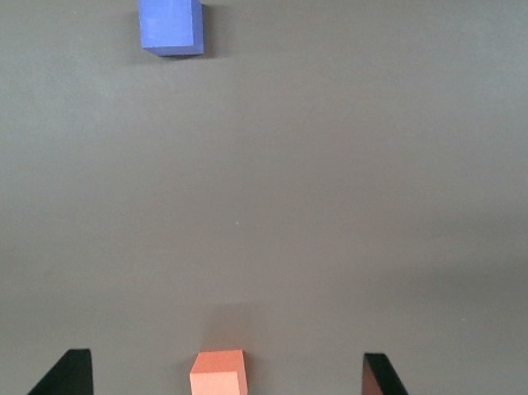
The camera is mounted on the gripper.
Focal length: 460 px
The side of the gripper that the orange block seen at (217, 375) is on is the left.
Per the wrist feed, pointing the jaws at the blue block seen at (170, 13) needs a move up.
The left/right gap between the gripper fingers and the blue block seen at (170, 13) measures 0.086 meters left.
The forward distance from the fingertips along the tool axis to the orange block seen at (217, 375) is 0.382 meters.
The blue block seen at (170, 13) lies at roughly 0.502 meters from the camera.
